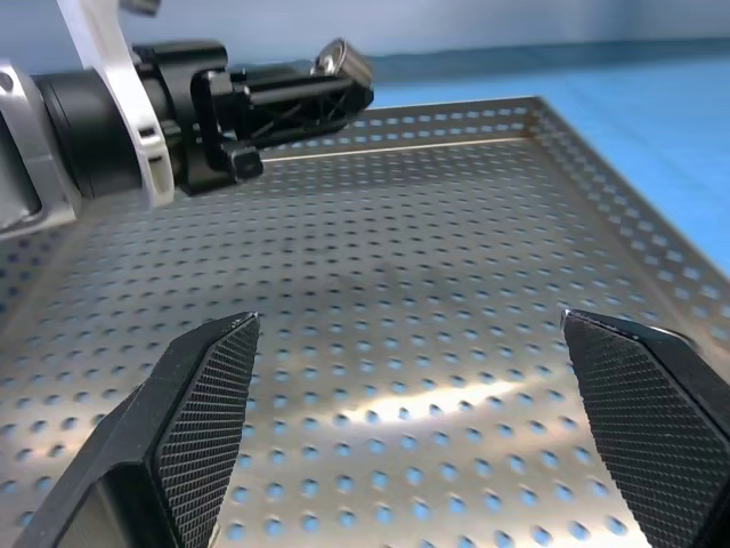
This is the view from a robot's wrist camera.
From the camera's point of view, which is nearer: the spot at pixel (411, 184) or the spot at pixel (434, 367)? The spot at pixel (434, 367) is closer to the camera.
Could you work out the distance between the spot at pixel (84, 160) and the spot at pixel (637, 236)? Approximately 318 mm.
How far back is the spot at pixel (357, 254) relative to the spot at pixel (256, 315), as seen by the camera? By about 225 mm.
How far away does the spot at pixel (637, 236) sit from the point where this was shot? The spot at pixel (637, 236) sits about 301 mm away.
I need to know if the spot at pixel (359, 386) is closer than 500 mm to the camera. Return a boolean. True
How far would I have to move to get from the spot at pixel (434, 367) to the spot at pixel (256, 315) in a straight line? About 160 mm apart.
